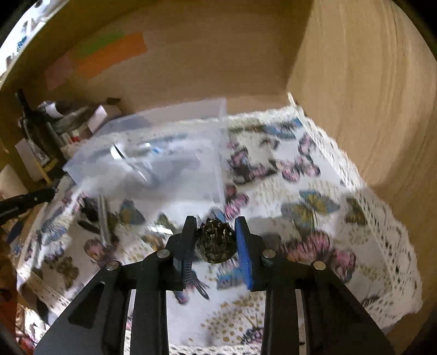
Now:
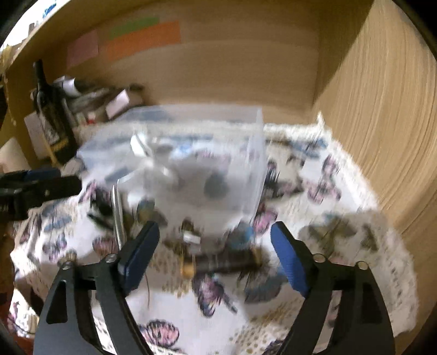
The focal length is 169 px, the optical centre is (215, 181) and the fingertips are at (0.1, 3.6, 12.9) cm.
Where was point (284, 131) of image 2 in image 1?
[256, 117]
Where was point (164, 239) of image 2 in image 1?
[142, 234]
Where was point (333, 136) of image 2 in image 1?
[305, 115]
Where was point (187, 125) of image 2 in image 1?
[163, 127]
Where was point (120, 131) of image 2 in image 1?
[101, 143]
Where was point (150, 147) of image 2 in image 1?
[128, 153]
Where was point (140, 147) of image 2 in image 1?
[119, 154]
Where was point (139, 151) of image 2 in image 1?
[119, 158]
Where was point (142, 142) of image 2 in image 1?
[119, 150]
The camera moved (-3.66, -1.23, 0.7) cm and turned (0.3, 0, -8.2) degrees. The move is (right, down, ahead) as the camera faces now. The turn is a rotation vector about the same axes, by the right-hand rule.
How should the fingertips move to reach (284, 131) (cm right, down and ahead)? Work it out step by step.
In image 1: (256, 117)
Lens distortion: too large to triangulate
Estimated depth: about 30.6 cm
Right of the camera: about 13.8 cm
Down from the camera: about -10.0 cm
From the fingertips = (right, down, depth) - fingertips = (13.8, -10.0, 30.6) - (0.1, 3.6, 12.9) = (13.7, -13.6, 17.7) cm
Between the fingers? no
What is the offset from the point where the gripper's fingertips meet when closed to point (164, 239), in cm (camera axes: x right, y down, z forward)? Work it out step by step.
In image 1: (142, 234)
Lens distortion: too large to triangulate
Estimated depth: about 16.6 cm
Right of the camera: about -5.3 cm
Down from the camera: about 6.1 cm
From the fingertips = (right, down, depth) - fingertips = (-5.3, 6.1, 16.6) - (0.1, 3.6, 12.9) = (-5.4, 2.5, 3.7) cm
Between the fingers? no
